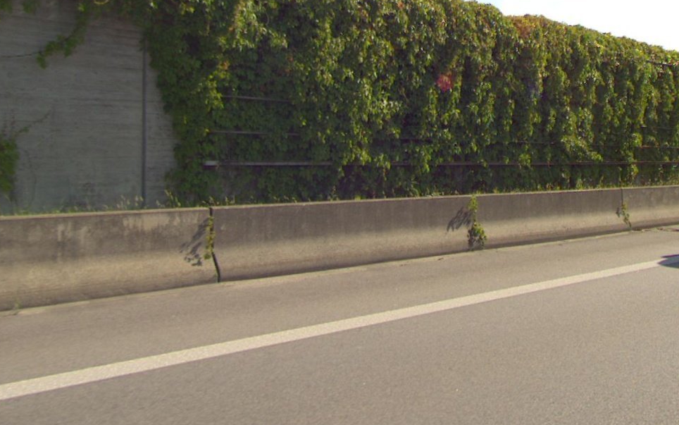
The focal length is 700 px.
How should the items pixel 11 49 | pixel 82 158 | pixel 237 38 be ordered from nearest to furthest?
pixel 11 49, pixel 82 158, pixel 237 38

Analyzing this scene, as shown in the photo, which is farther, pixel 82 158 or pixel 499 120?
pixel 499 120

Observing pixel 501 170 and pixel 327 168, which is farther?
pixel 501 170

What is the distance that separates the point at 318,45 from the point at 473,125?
4.40 metres

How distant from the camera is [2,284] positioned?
7.07m

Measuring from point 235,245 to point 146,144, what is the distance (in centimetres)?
238

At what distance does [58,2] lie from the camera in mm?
9166

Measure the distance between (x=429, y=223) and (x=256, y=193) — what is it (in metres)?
2.82

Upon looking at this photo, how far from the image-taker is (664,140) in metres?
19.7

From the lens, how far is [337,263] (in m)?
9.68

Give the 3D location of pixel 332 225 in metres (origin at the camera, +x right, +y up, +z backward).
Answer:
(-0.09, -0.17, -9.82)

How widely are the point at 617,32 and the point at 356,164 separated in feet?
31.4

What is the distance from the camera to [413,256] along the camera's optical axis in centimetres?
1060

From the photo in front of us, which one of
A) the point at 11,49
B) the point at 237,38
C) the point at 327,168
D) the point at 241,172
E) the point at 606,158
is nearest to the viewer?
the point at 11,49

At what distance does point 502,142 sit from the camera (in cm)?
1507

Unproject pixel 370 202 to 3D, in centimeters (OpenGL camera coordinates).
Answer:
(46, 14, -1029)

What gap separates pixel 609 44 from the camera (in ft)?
56.8

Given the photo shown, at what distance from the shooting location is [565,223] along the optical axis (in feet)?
43.8

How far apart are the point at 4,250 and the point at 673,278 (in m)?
7.80

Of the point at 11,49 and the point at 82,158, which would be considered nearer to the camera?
the point at 11,49

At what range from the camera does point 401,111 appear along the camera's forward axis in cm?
1264

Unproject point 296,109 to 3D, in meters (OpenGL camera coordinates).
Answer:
(-0.69, 1.61, -11.31)

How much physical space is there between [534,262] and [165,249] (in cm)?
530
